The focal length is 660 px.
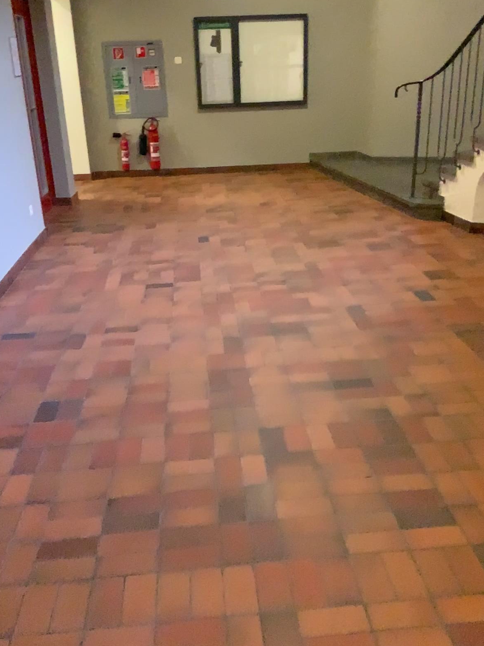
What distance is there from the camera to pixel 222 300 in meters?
4.37

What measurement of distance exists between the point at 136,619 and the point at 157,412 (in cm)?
122

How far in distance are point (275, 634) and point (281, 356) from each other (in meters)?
1.85

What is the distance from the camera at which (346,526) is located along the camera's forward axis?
7.32ft

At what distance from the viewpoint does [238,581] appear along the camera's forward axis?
2013 mm

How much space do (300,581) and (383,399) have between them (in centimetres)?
123

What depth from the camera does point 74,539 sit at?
2.23 meters

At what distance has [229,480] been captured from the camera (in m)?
2.52

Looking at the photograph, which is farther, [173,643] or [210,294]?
[210,294]

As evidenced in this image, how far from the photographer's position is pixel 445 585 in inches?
77.3

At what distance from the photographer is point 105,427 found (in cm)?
291

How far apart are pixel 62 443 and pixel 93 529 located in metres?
0.62

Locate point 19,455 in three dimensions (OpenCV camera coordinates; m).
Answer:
(-0.92, 0.55, 2.72)

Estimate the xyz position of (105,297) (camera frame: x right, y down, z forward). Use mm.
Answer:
(-933, -171, 4492)

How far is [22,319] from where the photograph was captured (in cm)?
415

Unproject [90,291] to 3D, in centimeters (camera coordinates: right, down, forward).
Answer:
(-107, -22, 461)

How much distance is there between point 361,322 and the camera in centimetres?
394

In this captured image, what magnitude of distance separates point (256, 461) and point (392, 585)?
802 mm

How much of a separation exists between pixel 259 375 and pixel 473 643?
1.77 meters
